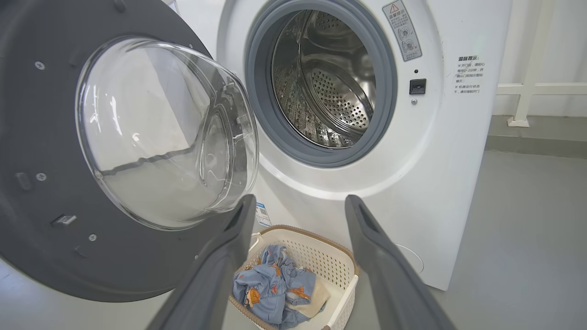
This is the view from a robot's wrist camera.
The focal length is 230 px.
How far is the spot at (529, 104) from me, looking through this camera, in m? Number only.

0.788

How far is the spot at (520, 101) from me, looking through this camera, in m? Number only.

0.791

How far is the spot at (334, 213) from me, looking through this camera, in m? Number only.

0.530

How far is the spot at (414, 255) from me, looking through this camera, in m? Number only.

0.452

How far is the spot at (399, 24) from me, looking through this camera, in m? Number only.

0.290

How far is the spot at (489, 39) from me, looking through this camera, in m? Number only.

0.236

